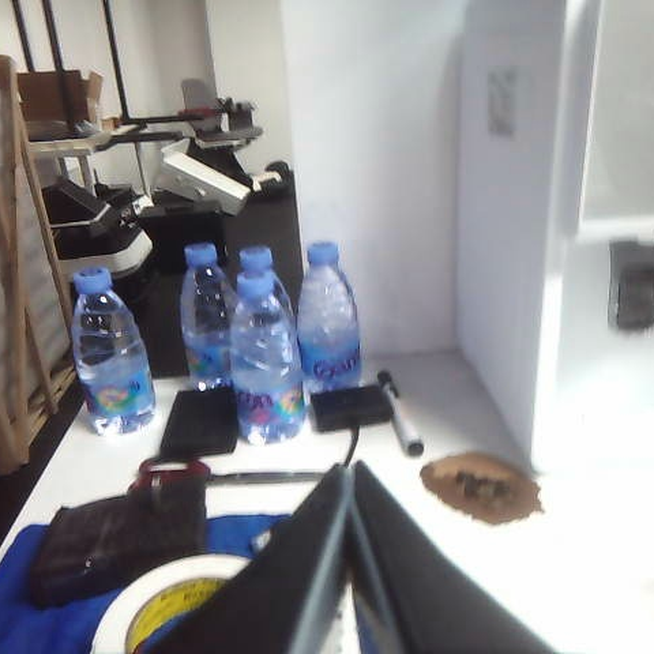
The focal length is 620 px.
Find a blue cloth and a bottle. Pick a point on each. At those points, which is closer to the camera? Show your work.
Blue cloth: at (6, 623), depth ~ 41.0 cm
Bottle: at (109, 350), depth ~ 61.5 cm
Depths: 41.0 < 61.5
Closer to the camera: blue cloth
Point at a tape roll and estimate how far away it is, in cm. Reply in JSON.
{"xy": [176, 586], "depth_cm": 39.2}
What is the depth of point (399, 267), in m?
0.719
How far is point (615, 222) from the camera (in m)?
0.410
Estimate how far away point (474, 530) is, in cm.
48.5
